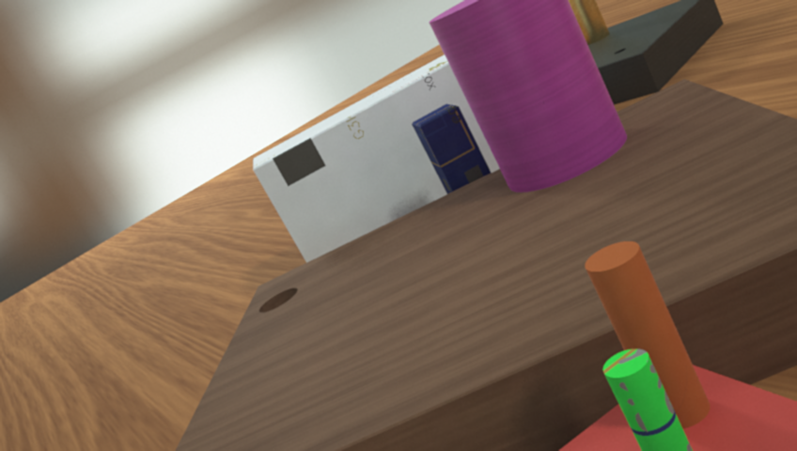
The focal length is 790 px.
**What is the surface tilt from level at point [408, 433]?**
approximately 90 degrees

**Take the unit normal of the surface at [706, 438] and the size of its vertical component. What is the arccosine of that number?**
approximately 0 degrees

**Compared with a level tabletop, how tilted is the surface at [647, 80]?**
approximately 90 degrees

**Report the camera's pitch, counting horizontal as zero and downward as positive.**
approximately 15 degrees

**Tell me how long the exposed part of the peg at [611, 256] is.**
approximately 4 centimetres

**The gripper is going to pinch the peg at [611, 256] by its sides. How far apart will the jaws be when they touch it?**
approximately 1 centimetre

